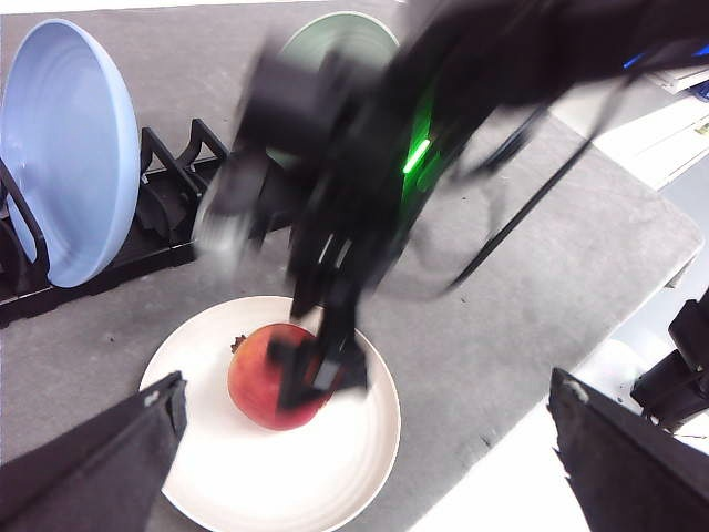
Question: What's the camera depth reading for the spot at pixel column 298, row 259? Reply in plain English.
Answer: I'd say 290 millimetres.

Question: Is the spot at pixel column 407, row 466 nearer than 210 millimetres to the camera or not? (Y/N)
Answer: N

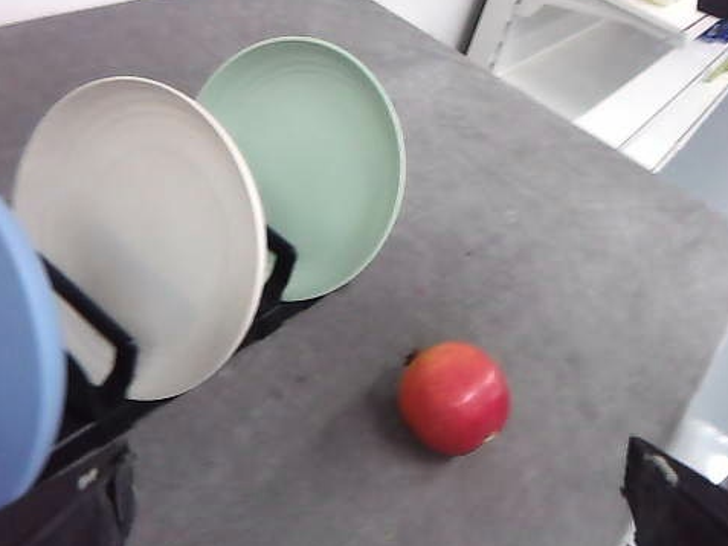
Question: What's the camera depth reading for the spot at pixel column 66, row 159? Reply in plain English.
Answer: I'd say 486 millimetres.

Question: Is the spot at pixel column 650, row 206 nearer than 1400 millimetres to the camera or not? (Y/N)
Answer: Y

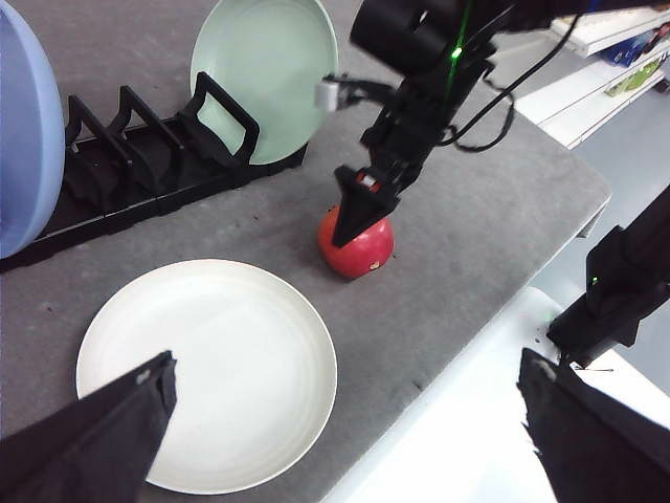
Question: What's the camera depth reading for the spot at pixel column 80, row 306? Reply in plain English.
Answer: I'd say 411 millimetres.

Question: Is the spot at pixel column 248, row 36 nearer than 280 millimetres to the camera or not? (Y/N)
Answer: N

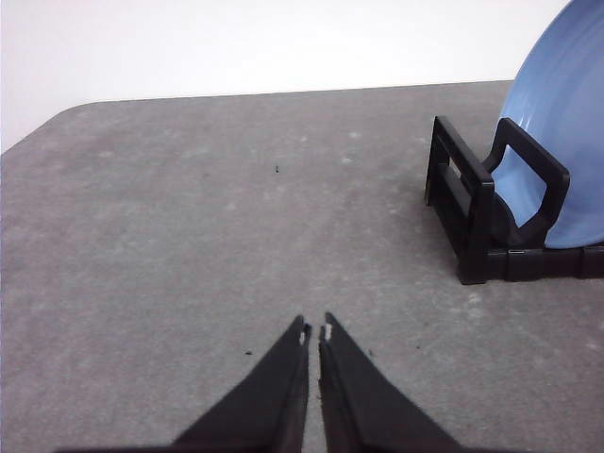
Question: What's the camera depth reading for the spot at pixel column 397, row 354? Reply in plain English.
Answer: I'd say 253 millimetres.

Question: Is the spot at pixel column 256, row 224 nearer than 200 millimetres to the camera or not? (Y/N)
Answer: N

